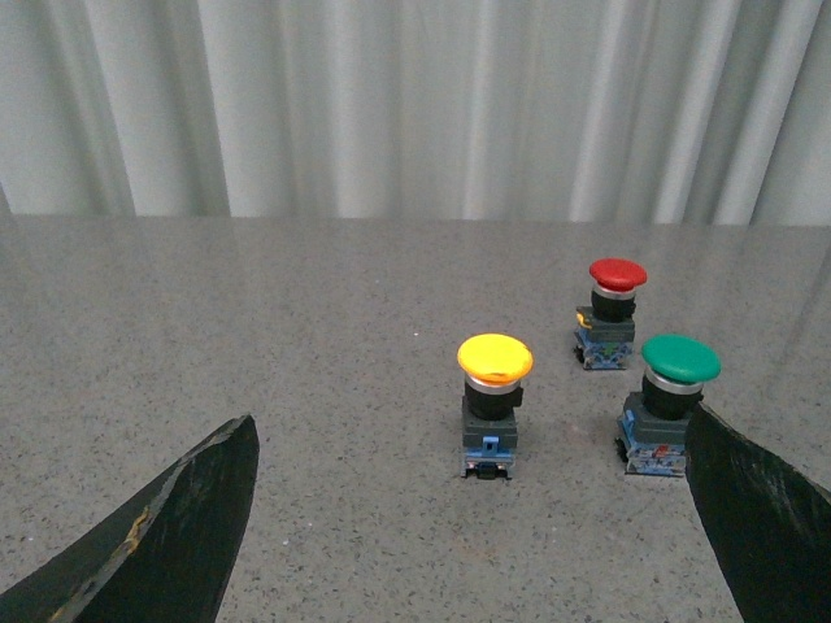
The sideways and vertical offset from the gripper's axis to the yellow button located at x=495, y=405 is 3.2 cm to the right and 10.7 cm down.
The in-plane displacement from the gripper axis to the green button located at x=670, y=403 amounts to 12.5 cm to the right and 10.8 cm down.
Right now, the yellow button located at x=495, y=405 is 17.3 cm from the gripper tips.
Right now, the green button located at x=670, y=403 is 21.4 cm from the gripper tips.
